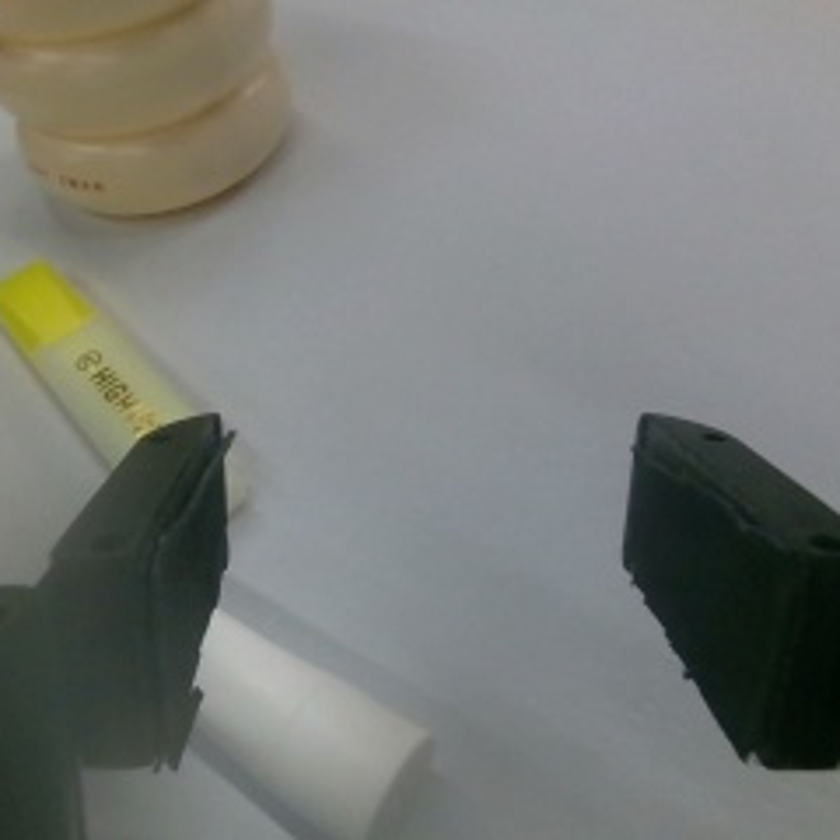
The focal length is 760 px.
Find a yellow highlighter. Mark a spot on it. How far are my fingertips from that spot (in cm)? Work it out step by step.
Where the fingertips would meet: at (419, 463), depth ≈ 11.2 cm
Yellow highlighter: at (120, 400), depth ≈ 20.3 cm
Forward = object depth - fingertip depth = 20.3 - 11.2 = 9.1 cm
Right of the fingertips ≈ -7.2 cm
Down from the fingertips ≈ -1.1 cm
Total distance = sqrt(forward^2 + right^2 + down^2) = sqrt(9.1^2 + (-7.2)^2 + (-1.1)^2) = 11.7 cm
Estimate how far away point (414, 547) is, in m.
0.181
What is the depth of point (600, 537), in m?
0.175
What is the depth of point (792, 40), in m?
0.289
